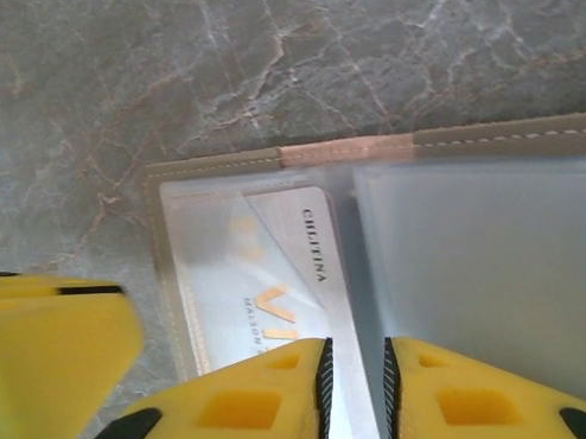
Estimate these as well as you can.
the white VIP card L-R distance from jaws ... Left: 27 mm
the white VIP card camera range ... 122 mm
the white VIP card up/down from approach axis (gripper frame) ... Up: 2 mm
